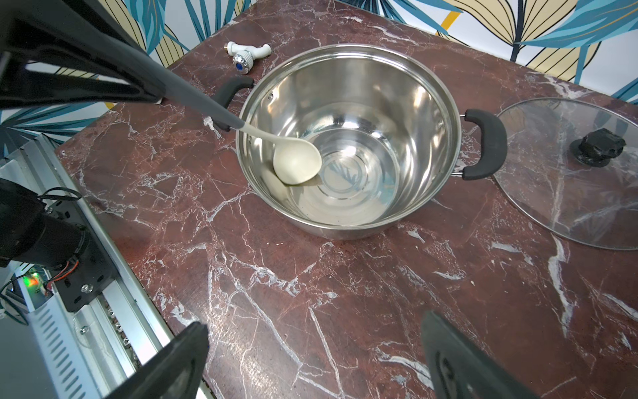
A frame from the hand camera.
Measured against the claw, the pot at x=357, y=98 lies right.
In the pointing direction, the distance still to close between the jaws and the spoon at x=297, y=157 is 27.7cm.
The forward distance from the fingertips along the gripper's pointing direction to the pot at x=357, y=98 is 32.1cm.
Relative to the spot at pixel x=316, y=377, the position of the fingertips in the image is higher.
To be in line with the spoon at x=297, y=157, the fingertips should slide 2.7cm to the left.
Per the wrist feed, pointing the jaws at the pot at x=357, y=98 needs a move up.
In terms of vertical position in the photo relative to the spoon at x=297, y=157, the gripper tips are further down.
